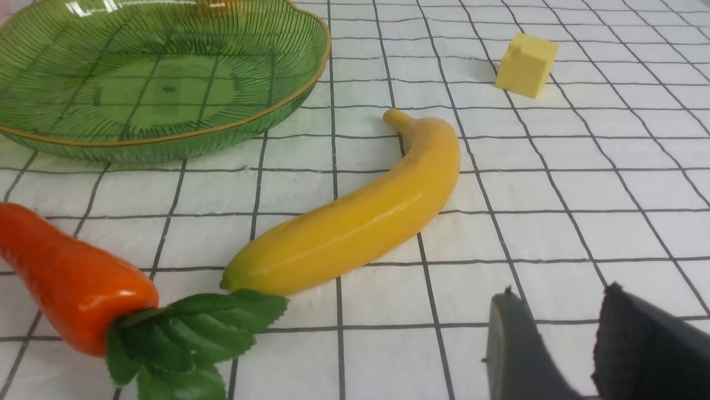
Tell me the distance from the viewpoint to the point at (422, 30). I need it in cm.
It's 49.9 centimetres away.

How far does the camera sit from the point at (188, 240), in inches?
Approximately 11.3 inches.

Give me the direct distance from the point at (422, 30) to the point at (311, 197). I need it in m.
Roughly 0.266 metres.

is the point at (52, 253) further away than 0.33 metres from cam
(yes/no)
no

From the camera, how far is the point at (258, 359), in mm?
It's about 234 millimetres away.

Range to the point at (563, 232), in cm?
Approximately 30.4 centimetres.

